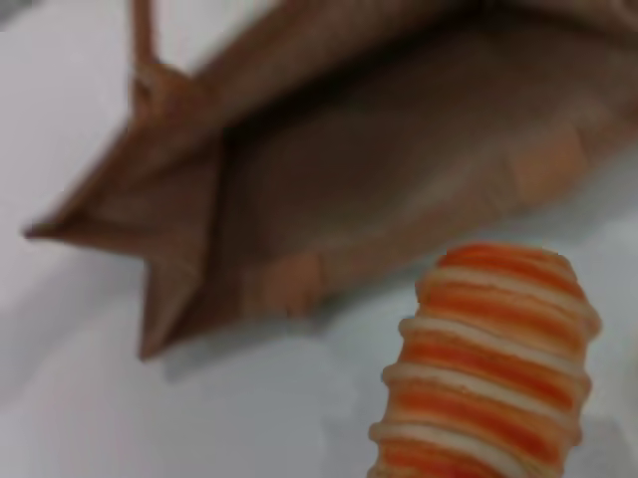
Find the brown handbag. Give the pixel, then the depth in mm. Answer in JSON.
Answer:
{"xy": [350, 169], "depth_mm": 417}

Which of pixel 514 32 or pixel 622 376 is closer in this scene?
pixel 622 376

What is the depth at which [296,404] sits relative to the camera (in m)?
0.35

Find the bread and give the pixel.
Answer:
(487, 363)

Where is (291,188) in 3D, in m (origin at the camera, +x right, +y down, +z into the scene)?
(-0.024, -0.036, 0.424)

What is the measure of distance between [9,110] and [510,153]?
49.6 cm

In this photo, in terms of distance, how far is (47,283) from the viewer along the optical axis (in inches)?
18.01

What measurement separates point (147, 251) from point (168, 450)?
0.12 metres

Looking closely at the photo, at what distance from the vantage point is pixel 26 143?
0.57 metres

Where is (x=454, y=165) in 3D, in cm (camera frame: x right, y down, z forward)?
(8.2, -4.8, 38.5)

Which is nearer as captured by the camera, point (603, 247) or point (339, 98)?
point (603, 247)

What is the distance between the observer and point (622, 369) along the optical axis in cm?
30.3

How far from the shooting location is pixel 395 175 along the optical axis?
1.310 ft

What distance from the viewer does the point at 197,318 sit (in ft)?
1.24

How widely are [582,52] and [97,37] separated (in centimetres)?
48.2

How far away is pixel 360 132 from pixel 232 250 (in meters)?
0.12

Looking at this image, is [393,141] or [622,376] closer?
[622,376]

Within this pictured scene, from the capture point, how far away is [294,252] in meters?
0.39

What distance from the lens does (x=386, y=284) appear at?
0.37 m
